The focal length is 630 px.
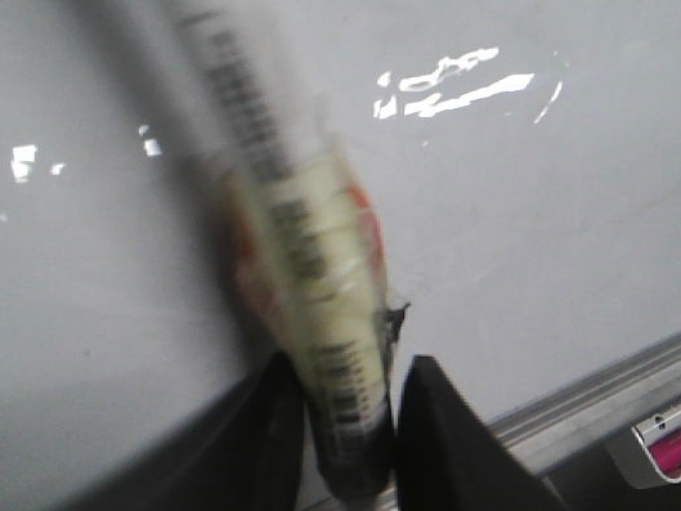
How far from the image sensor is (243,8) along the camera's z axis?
9.9 cm

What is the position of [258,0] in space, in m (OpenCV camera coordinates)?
(-0.013, -0.041, 0.101)

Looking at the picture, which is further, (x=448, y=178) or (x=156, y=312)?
(x=448, y=178)

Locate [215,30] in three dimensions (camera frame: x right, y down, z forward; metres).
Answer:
(-0.019, -0.035, 0.097)

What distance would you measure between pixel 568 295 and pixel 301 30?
97 millimetres

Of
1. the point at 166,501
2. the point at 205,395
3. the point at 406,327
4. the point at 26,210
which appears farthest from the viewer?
the point at 406,327

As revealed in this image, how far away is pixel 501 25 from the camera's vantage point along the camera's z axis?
0.423 ft

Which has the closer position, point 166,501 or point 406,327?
point 166,501

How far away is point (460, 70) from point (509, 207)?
0.112 ft

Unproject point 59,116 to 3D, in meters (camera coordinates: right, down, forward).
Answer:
(-0.041, -0.020, 0.093)

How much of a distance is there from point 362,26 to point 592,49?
0.206 feet

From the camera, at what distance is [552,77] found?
0.459 feet

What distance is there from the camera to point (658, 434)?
37.0 cm

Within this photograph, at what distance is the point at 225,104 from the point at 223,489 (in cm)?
5.4

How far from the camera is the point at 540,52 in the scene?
5.36 inches

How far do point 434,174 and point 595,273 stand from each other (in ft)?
0.203

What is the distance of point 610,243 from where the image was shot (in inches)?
6.49

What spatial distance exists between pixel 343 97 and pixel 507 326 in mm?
71

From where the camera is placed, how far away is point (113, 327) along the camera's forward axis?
105 millimetres

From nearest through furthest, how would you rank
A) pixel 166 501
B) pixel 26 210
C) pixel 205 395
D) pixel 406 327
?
pixel 166 501
pixel 26 210
pixel 205 395
pixel 406 327

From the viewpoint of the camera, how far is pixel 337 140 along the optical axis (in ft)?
0.384

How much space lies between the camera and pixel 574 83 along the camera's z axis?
144 mm

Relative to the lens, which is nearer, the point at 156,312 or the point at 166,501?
the point at 166,501
